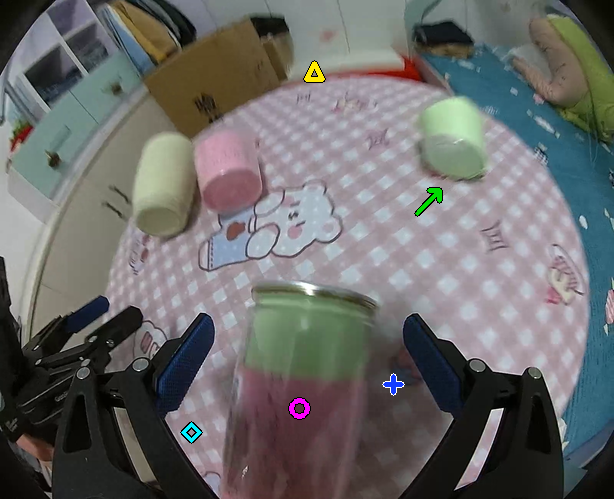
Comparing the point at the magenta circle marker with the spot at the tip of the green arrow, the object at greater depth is the spot at the tip of the green arrow.
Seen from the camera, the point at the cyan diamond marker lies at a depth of 138 millimetres.
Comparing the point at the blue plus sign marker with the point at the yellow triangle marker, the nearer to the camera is the point at the blue plus sign marker.
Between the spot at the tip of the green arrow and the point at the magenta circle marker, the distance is 184 millimetres.
